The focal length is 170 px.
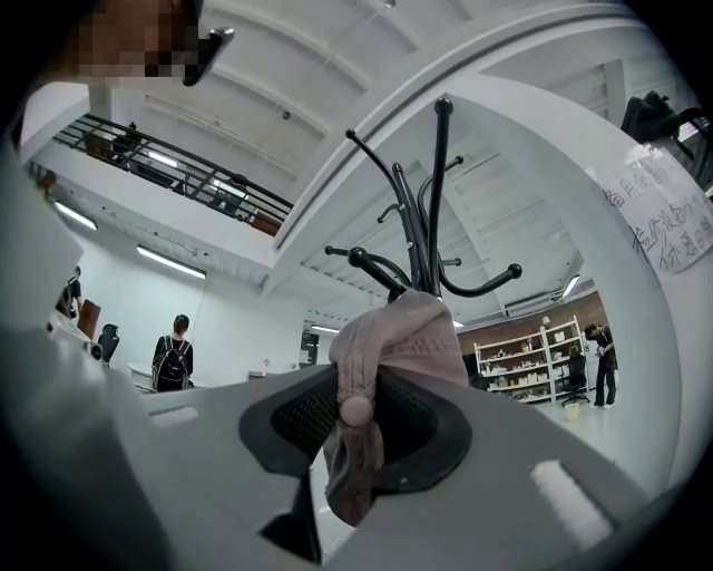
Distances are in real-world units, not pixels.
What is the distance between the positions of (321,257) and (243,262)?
102.3 cm

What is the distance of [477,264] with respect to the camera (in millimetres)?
2050

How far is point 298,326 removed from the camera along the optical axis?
3108mm

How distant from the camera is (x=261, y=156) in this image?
3.278 metres

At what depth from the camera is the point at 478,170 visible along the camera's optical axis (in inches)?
40.92

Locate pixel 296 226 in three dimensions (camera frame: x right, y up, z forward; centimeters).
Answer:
(-63.3, 57.4, 162.0)

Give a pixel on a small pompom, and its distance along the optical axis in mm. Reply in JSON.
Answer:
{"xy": [354, 412], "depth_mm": 84}

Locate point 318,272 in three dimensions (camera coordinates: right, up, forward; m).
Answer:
(-0.600, 0.153, 2.437)

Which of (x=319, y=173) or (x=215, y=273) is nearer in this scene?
(x=319, y=173)

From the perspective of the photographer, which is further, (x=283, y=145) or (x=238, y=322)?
(x=283, y=145)

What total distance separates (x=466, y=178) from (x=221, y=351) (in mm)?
3832

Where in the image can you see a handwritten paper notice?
[667, 218]

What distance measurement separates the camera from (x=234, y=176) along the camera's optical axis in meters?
2.057

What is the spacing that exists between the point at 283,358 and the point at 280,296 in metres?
1.167

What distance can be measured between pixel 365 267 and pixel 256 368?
3.207 metres

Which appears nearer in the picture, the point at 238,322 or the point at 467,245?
the point at 467,245

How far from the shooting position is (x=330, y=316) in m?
4.026

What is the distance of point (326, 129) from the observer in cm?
285.6

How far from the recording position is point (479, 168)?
1029 millimetres
